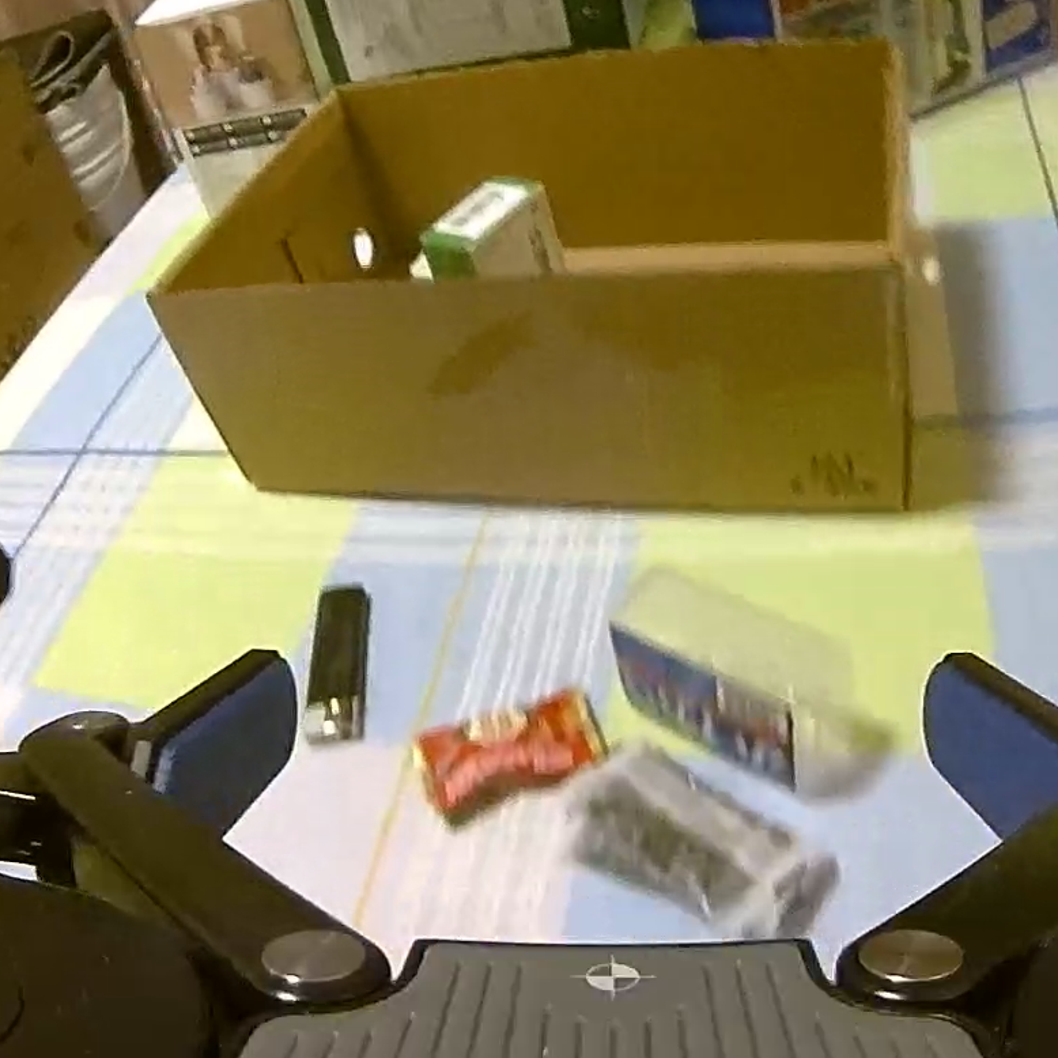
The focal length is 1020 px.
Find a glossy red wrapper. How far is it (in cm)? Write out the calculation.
Position in the image: (510, 751)
Edge pixels: (425, 783), (596, 726)
Span in the image = √((596 - 425)² + (783 - 726)²) = 180 px
Real span ≈ 6.8 cm
Distance from the camera = focal length × real span / span in the image = 1020 × 6.8 / 180 = 38.5 cm
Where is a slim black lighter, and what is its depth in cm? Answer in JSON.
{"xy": [337, 662], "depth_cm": 41.7}
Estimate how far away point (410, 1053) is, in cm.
4.8
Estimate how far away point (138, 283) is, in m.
0.735
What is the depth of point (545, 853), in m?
0.341
